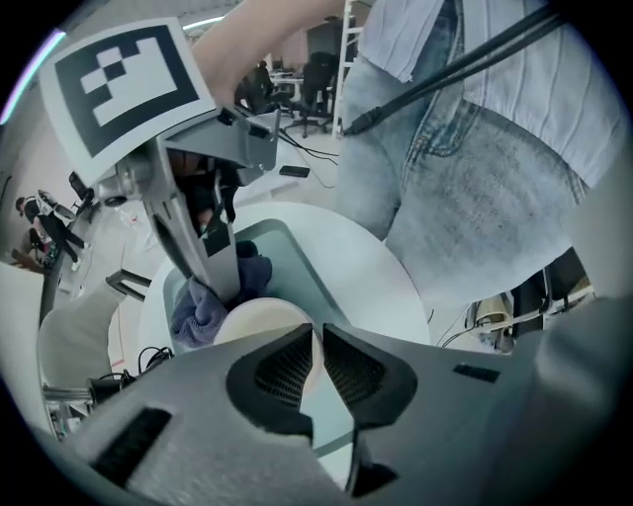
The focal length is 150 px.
Along the camera's viewing axis, the spot at pixel (x=226, y=302) is 11.3cm out.
From where the picture was taken, the spot at pixel (x=304, y=252) is about 23.2cm away.
The distance from the camera to the spot at pixel (x=345, y=304) is 19.7cm.
The scene depth at the spot at pixel (x=184, y=249) is 7.1cm.
